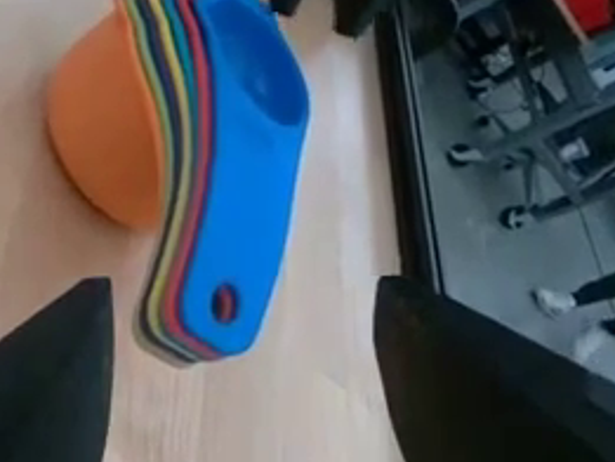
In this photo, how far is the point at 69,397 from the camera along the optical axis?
0.076 m

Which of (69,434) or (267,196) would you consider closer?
(69,434)

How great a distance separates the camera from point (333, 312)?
384mm

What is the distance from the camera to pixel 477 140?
4130 mm

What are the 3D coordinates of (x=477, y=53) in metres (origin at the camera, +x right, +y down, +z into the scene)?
(0.877, -0.951, 4.203)

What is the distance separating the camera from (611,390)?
0.078m

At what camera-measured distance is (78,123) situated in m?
0.240

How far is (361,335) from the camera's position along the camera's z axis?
39.8 cm

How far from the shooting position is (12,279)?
218 mm

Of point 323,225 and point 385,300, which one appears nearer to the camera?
point 385,300

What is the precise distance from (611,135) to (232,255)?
388.9 cm

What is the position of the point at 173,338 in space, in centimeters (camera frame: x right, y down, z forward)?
(-3.4, 2.7, 19.2)

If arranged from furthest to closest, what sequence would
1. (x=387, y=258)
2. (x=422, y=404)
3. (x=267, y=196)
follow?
(x=387, y=258), (x=267, y=196), (x=422, y=404)

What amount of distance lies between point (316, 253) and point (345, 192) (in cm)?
7.3

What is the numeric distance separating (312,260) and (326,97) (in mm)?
144

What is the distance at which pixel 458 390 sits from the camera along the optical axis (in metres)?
0.086

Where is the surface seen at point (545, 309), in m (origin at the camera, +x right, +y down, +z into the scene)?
(1.122, 0.373, 3.985)

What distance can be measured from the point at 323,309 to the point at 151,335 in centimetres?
18.9

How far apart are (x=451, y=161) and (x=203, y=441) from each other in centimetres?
354.0

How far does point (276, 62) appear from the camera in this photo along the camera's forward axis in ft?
0.870

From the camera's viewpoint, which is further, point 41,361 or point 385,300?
point 385,300

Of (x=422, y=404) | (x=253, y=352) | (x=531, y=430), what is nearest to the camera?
(x=531, y=430)

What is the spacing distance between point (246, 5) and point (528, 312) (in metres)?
3.669
